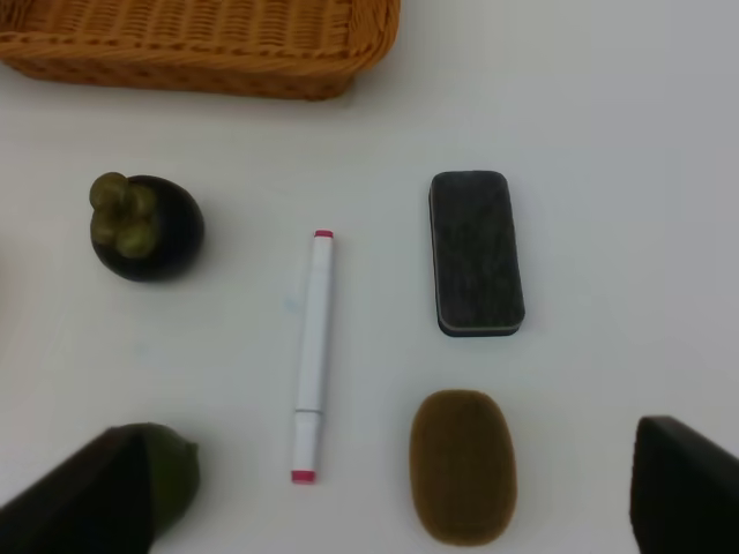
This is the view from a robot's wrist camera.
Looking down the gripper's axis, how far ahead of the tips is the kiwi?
7.2 inches.
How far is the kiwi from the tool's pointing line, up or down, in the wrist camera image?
5.5 inches down.
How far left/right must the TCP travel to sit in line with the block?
2.3 inches right.
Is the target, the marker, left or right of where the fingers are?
Left.
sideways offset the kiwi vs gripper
1.6 inches right.
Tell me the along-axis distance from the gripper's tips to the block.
11.8 inches.
